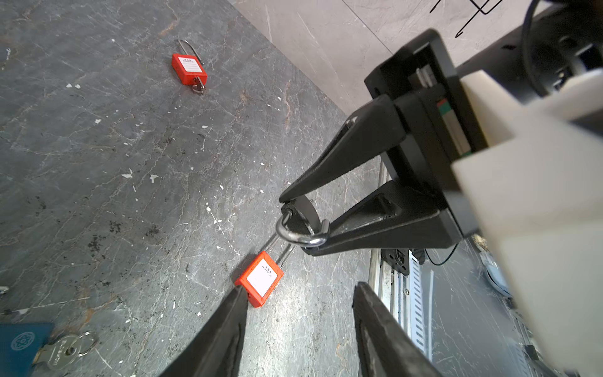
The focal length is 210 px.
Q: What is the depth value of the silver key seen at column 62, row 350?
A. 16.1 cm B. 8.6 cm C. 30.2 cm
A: A. 16.1 cm
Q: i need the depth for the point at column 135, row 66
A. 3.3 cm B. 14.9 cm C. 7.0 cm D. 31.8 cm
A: D. 31.8 cm
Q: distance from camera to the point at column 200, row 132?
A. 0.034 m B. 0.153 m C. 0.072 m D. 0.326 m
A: D. 0.326 m
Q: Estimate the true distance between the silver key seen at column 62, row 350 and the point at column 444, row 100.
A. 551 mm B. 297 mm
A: B. 297 mm
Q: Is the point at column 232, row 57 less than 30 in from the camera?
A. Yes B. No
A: A. Yes
